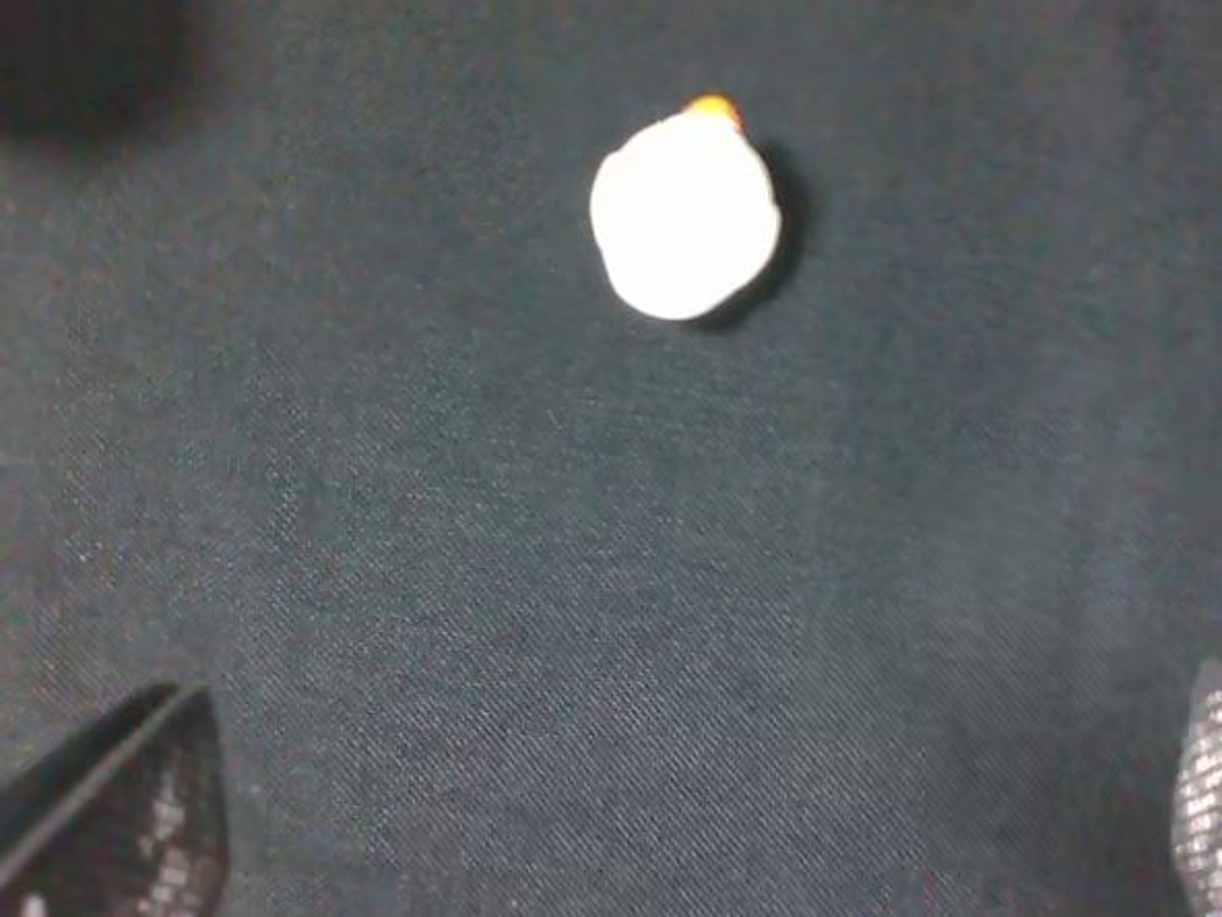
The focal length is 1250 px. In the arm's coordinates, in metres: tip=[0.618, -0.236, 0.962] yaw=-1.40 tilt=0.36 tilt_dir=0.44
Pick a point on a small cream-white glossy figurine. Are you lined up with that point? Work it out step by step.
Small cream-white glossy figurine: pixel (686, 217)
Spot straight below the gripper: (727, 513)
Error right in the image ≈ -0.010 m
Error up in the image ≈ 0.077 m
Image right, in the arm's axes = (cos(yaw), sin(yaw)) = (cos(-1.40), sin(-1.40)) = (0.170, -0.985)
Image up, in the arm's axes = (-sin(yaw), cos(yaw)) = (0.985, 0.170)
Move = error right · image right + error up · image up = -0.010 · (0.170, -0.985) + 0.077 · (0.985, 0.170) = (0.074, 0.023) m
Goal = tip + move = (0.618, -0.236) + (0.074, 0.023) = (0.692, -0.213) m
Length of the move = √(0.074² + 0.023²) = 0.077 m
Lined up (within 0.02 m)? 0.077 ≥ 0.02, so no
